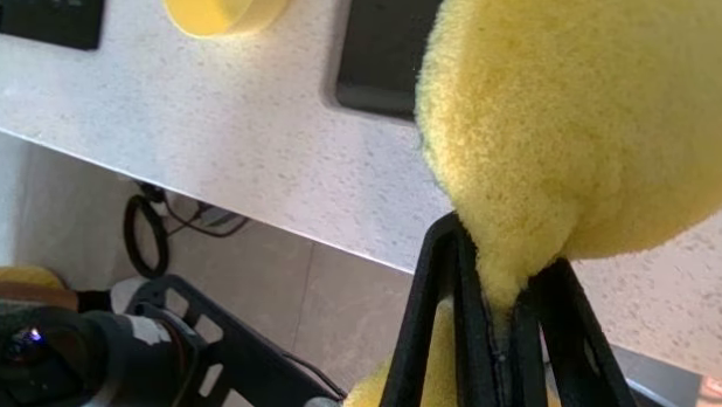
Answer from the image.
Seen from the camera, the surface at (5, 335) lies at a depth of 0.5 m.
Looking through the camera, the surface at (106, 259) is about 2.2 m away.
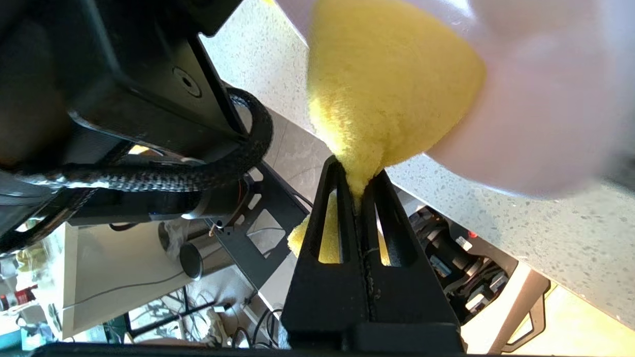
Seen from the camera, the surface at (247, 40) lies at a depth of 0.5 m.
Looking through the camera, the surface at (63, 268) is about 1.2 m away.
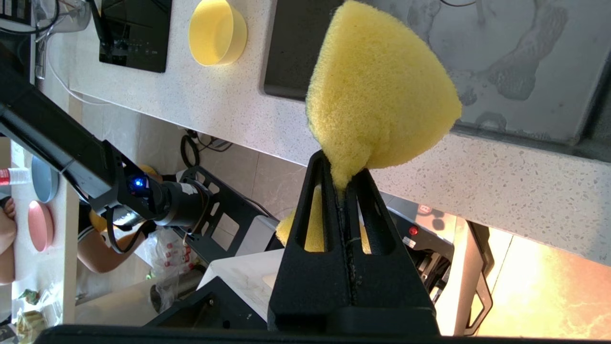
Seen from the camera, the surface at (207, 193) lies at a depth of 0.6 m.
Looking through the camera, the surface at (30, 320) is about 1.2 m away.
